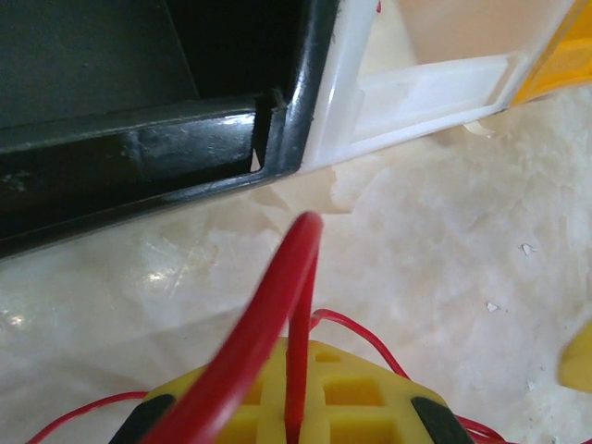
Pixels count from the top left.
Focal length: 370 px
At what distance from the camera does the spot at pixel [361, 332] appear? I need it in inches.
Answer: about 6 in
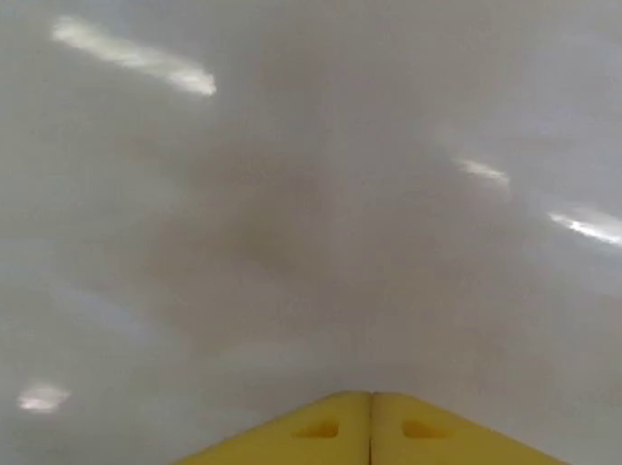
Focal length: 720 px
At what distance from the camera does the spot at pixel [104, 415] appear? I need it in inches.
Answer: about 4 in
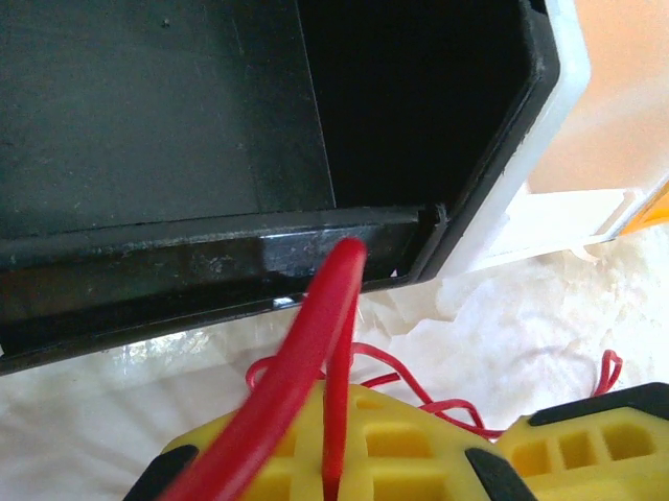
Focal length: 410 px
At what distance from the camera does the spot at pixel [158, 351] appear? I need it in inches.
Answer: about 4 in
